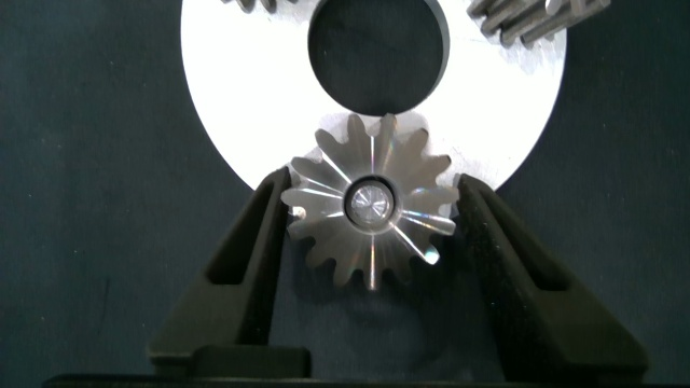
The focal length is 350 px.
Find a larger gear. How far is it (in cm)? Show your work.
Pixel: (370, 197)
Edge pixels: (349, 117), (387, 267)
Apparent size = √((387 − 349)² + (267 − 117)²) = 155 px
Physical size ≈ 4.7 cm
Depth = focal length × physical size / apparent size = 350 × 4.7 / 155 = 10.6 cm
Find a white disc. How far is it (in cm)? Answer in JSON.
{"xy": [264, 104], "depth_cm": 12.4}
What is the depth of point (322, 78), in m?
0.129
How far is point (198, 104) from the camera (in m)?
0.125
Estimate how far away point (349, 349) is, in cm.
14.5
